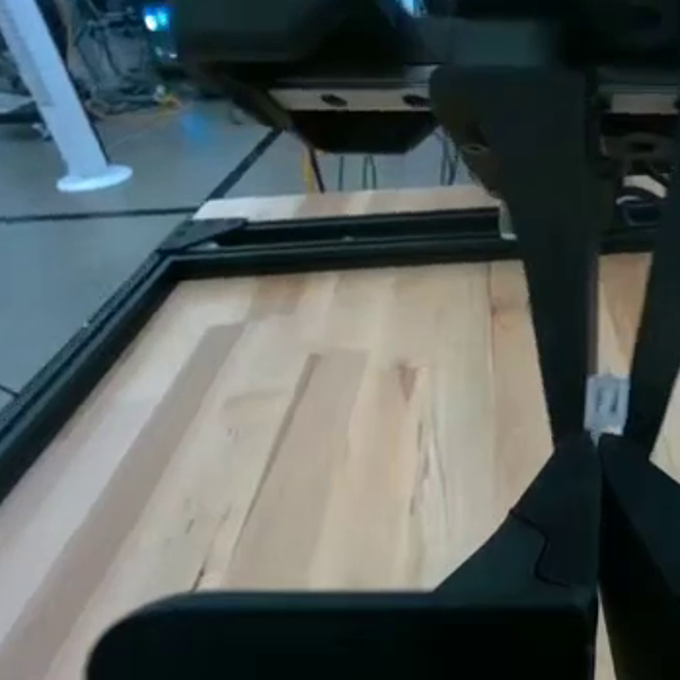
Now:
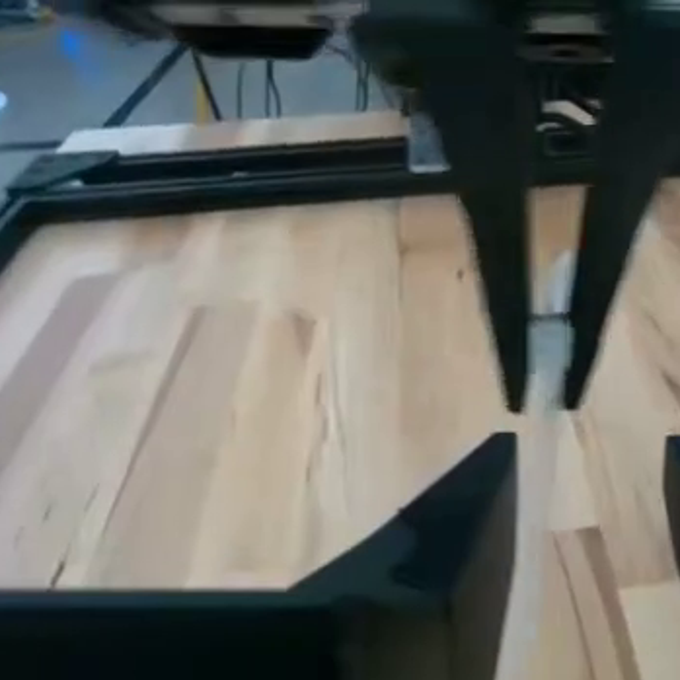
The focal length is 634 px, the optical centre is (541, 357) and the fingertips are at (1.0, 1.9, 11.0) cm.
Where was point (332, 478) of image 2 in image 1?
[433, 509]
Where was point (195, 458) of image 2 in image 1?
[314, 485]
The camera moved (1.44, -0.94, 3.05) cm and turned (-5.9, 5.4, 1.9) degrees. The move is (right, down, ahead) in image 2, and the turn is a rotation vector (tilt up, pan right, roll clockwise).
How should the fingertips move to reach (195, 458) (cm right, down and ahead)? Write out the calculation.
Same point in image 1: (314, 485)
Lens distortion: small
Without the rotation = (314, 485) rotated by (5.9, -5.4, -1.9) degrees = (252, 430)
Disparity in x = 252 − 195 = 57 px
Pixels from centre = 252 − 541 = -289 px
Depth = (focal length × move right − pixels from centre × move ahead) ÷ disparity = (634 × 1.44 − (-289) × 3.05) ÷ 57 = (912.96 − (-881.45)) ÷ 57 = 1794.41 ÷ 57 = 31.5 cm
Right of the camera ≈ -17.4 cm
Down from the camera ≈ 5.1 cm
Offset = (right, down, depth) − fingertips = (-17.4, 5.1, 31.5) − (1.0, 1.9, 11.0) = (-18.4, 3.2, 20.5) cm
Between the fingers? no
